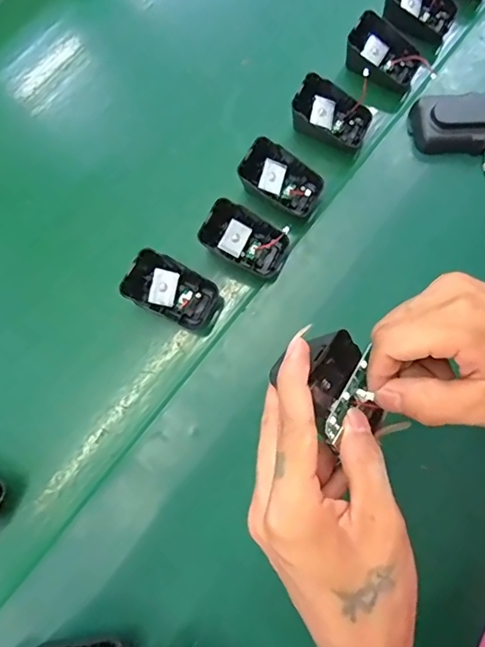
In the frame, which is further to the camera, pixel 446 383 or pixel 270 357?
pixel 270 357

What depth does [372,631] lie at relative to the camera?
216 millimetres

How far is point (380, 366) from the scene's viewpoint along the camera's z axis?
9.95 inches

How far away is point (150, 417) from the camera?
0.41 metres

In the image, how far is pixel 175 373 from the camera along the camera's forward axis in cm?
41.8

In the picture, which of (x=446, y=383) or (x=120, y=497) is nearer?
(x=446, y=383)

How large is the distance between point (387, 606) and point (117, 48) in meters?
0.67

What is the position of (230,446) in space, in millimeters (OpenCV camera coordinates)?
(-6, 95, 399)

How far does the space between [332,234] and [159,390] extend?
0.20 m

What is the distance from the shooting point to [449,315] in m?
0.22

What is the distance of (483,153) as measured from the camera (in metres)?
0.41

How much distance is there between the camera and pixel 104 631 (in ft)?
1.22

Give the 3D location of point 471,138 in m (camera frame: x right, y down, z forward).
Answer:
(0.202, -0.163, 0.401)

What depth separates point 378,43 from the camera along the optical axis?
43.6 cm

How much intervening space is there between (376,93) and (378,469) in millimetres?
367

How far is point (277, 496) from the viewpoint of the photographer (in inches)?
8.84

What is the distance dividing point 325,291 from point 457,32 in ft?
1.02

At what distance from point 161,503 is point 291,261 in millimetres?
215

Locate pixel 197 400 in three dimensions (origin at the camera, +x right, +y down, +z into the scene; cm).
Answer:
(-3.2, 5.9, 40.3)

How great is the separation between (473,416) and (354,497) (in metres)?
0.07

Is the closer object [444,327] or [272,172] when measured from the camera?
[444,327]
